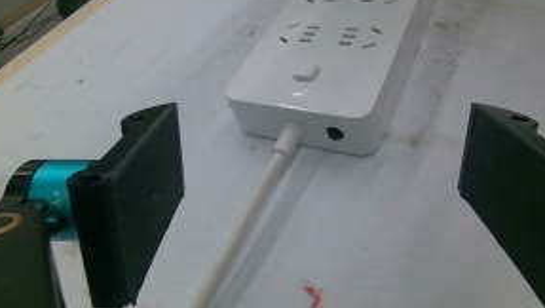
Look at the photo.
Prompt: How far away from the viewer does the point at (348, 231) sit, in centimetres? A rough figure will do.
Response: It's about 19 centimetres away.

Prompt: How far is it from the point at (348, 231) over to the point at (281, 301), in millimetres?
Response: Somewhere around 42 millimetres.

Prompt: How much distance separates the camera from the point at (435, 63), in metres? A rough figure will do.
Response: Maybe 0.24 metres.

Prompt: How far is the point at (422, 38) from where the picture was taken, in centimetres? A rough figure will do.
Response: 25 centimetres from the camera.

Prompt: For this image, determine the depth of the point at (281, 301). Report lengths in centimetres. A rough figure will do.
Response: I'd estimate 18 centimetres.

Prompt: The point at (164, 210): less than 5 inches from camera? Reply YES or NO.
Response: YES

